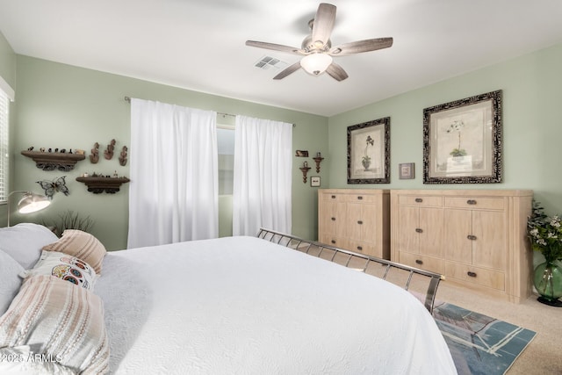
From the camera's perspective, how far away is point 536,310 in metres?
2.37

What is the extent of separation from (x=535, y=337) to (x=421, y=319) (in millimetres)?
1587

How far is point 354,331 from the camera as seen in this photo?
3.31ft

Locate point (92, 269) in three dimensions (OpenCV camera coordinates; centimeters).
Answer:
(-111, 48, 149)

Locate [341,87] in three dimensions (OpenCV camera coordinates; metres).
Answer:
(0.85, -1.42, 3.59)

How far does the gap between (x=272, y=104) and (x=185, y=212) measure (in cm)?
227

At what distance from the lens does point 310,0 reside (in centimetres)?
189

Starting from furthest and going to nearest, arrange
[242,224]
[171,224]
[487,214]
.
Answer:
[242,224] → [171,224] → [487,214]

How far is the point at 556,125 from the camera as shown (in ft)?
8.48

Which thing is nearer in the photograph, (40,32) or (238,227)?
(40,32)

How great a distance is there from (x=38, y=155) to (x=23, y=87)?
0.74 meters

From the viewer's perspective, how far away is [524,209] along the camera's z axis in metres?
2.56

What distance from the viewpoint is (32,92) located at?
271 centimetres

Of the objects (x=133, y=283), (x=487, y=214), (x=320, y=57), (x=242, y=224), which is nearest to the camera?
(x=133, y=283)

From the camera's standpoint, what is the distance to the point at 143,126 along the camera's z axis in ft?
10.6

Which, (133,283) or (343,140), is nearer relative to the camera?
(133,283)

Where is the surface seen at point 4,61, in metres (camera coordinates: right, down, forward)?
(-2.60, -1.18, 2.38)

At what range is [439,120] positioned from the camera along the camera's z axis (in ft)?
11.3

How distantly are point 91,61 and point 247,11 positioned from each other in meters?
2.02

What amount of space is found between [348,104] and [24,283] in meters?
4.43

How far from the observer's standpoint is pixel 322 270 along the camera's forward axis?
1587mm

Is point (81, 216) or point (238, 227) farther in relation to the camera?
point (238, 227)

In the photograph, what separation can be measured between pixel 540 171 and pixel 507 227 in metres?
0.73
